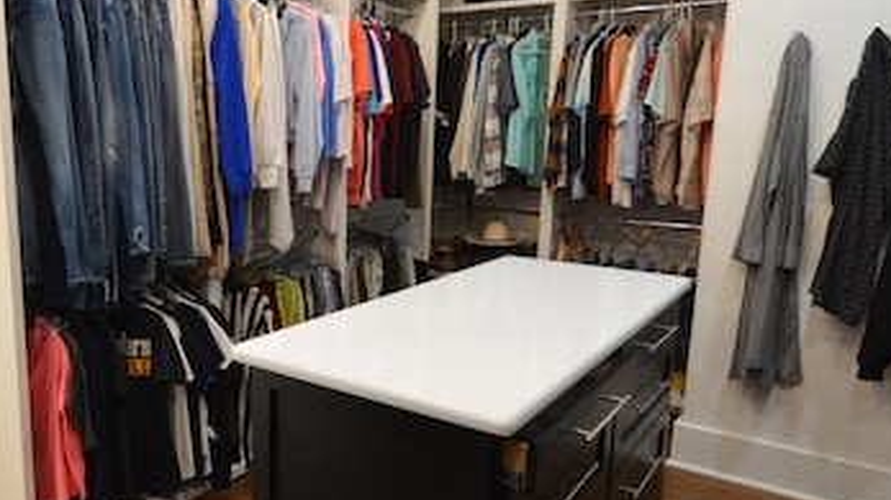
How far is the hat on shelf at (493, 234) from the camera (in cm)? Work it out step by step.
Endpoints: (465, 235), (531, 237)
True size ≈ 34.8 cm
Size in the image = √((531 − 465)² + (237 − 235)²) = 66 px
Focal length ≈ 700 px
Distance = focal length × true size ÷ size in the image = 700 × 34.8 ÷ 66 = 369.1 cm
